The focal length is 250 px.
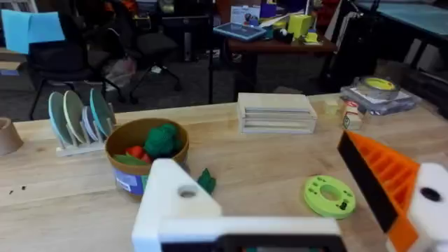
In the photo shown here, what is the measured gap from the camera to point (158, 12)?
3301 mm

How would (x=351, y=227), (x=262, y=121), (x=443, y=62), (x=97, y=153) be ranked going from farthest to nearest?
(x=443, y=62) > (x=262, y=121) > (x=97, y=153) > (x=351, y=227)

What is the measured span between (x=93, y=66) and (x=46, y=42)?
354 millimetres

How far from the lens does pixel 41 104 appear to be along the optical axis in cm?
234.0

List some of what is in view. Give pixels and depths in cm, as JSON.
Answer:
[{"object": "holder", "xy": [80, 148], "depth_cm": 54.5}]

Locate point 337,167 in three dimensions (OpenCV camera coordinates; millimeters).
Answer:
(246, 84, 546)

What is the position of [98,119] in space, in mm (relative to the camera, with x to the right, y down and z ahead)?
(-245, -18, 509)

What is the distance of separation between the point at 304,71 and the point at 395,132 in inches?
108.47

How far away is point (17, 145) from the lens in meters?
0.549

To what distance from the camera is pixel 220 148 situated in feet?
1.903

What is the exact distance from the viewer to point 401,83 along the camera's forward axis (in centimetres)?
86.6

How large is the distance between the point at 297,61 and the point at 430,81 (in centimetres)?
282.5

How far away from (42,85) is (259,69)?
2.272m

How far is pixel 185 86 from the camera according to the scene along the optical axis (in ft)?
9.144

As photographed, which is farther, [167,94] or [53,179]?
[167,94]

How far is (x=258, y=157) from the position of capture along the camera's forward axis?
563 mm

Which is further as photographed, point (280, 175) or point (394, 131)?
point (394, 131)

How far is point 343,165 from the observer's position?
55.0 cm
